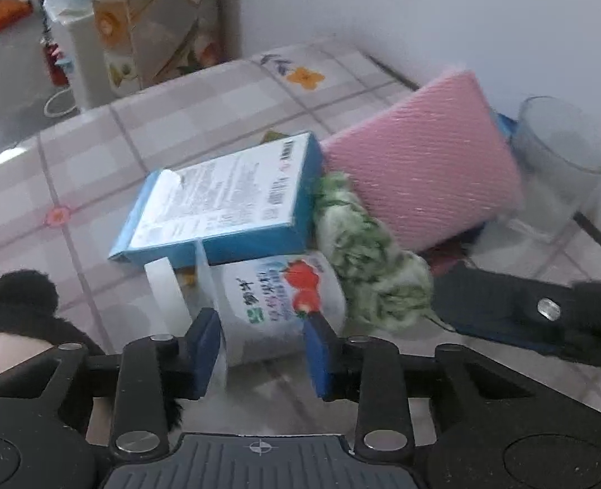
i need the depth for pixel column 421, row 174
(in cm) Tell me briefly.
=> Approximately 21.4 cm.
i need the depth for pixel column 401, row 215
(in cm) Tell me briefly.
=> Approximately 21.9 cm.
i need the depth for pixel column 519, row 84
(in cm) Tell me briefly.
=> Approximately 29.2 cm.
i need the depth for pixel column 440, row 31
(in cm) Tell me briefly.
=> Approximately 33.0 cm.
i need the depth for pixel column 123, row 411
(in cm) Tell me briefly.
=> Approximately 6.8 cm.
